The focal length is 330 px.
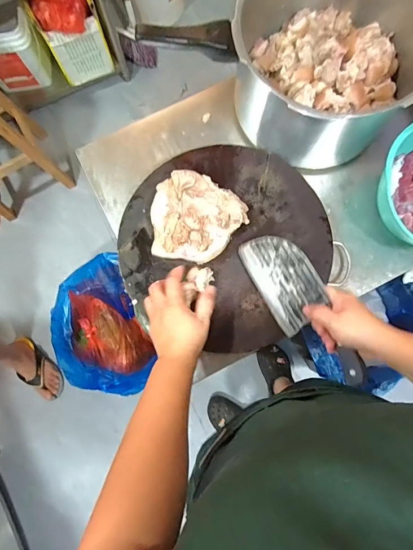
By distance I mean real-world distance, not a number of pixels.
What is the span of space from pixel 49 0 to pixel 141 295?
1096 mm

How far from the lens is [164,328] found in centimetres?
45.2

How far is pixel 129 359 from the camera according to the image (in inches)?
41.86

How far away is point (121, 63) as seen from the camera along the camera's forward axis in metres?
1.36

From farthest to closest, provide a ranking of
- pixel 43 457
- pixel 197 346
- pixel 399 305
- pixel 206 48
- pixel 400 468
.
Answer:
pixel 43 457
pixel 399 305
pixel 206 48
pixel 197 346
pixel 400 468

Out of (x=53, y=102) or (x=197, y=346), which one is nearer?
(x=197, y=346)

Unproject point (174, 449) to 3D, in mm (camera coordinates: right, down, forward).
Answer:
(-35, 190, 360)

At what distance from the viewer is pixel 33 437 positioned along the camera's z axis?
1.22 meters

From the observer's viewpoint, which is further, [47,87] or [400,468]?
[47,87]

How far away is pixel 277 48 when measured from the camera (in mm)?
588

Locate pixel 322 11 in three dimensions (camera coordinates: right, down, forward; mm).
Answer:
(202, -460, 579)

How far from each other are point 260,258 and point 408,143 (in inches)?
14.65

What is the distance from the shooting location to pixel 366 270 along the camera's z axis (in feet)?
1.89

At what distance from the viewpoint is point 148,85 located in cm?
147.7

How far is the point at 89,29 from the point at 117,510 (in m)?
1.41

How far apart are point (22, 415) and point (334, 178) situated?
1.32 meters

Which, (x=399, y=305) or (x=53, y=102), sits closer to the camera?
(x=399, y=305)

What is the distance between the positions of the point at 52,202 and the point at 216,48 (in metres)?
1.07

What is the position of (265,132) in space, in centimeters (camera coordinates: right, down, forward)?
(10.0, -24.2, 56.5)

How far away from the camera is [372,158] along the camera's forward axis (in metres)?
0.62

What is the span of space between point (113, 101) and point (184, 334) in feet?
4.59

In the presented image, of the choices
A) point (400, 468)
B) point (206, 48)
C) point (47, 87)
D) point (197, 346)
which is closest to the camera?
point (400, 468)

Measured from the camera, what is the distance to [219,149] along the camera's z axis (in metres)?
0.57
